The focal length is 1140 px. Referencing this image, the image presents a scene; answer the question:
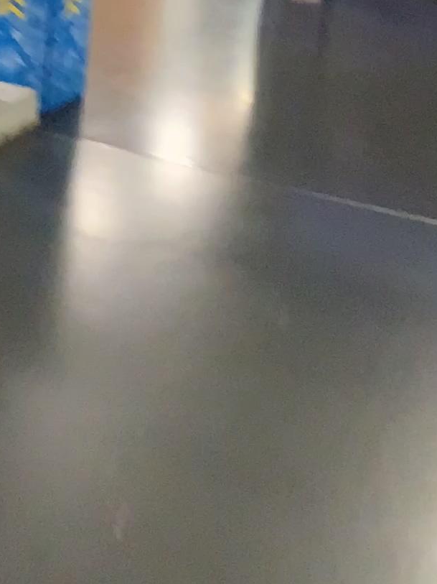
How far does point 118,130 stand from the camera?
14.7 feet

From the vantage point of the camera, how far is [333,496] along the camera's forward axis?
2.49m

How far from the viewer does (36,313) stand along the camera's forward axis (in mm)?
3076

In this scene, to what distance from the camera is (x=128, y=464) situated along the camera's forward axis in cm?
251

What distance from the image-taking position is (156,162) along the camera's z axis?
4.20m

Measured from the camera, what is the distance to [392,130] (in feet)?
15.9

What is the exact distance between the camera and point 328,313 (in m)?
3.27

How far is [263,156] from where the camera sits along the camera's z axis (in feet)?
14.3

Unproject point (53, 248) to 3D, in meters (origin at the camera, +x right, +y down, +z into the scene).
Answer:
(-0.50, -0.13, 3.45)

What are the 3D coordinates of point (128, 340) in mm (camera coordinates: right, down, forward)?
(-233, 124, 2999)

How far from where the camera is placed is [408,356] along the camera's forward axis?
3.10 meters

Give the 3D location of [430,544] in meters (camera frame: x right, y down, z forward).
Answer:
(0.43, 0.51, 2.38)
